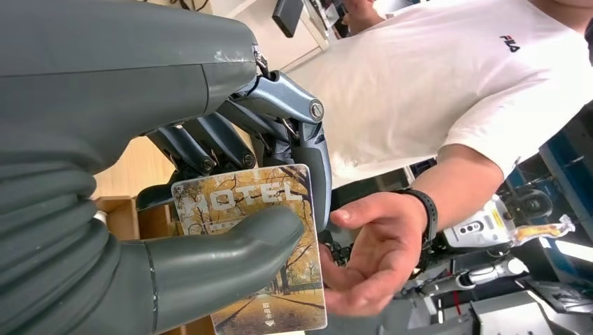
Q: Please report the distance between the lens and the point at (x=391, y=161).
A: Approx. 0.638 m.
